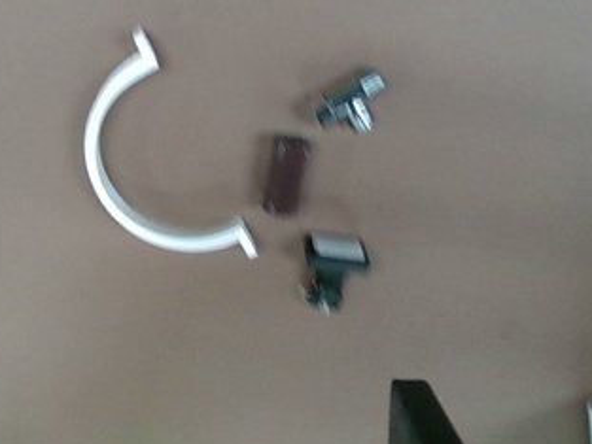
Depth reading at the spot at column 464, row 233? ~64.2 cm.
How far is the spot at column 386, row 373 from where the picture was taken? ~68.7 cm.
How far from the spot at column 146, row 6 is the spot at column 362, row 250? ~26.0 cm.
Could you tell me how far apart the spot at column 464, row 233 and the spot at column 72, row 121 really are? ~33.9 cm.
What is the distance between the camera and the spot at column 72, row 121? ~56.1 cm.
